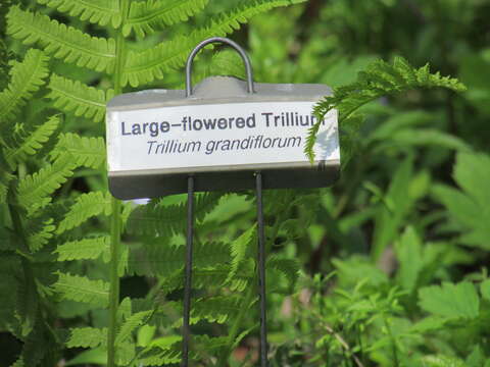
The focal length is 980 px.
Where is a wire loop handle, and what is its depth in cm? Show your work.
Position in the image: (225, 42)
Edges: (186, 64), (249, 60)
Span in the image = sqrt((249 - 186)**2 + (64 - 60)**2) = 63 px
Actual span ~ 2.5 cm
Distance = focal length * actual span / span in the image = 980 * 2.5 / 63 = 38.9 cm
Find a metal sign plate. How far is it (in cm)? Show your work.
Position in the image: (217, 139)
Edges: (107, 145), (336, 133)
Span in the image = sqrt((336 - 107)**2 + (145 - 133)**2) = 229 px
Actual span ~ 8.8 cm
Distance = focal length * actual span / span in the image = 980 * 8.8 / 229 = 37.7 cm
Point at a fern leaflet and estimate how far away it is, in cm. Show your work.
Position in the image: (376, 90)
Edges: (310, 128), (455, 80)
Span in the image = sqrt((455 - 310)**2 + (128 - 80)**2) = 153 px
Actual span ~ 5.7 cm
Distance = focal length * actual span / span in the image = 980 * 5.7 / 153 = 36.5 cm
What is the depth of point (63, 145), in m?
0.421
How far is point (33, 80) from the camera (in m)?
0.400
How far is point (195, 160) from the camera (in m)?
0.378
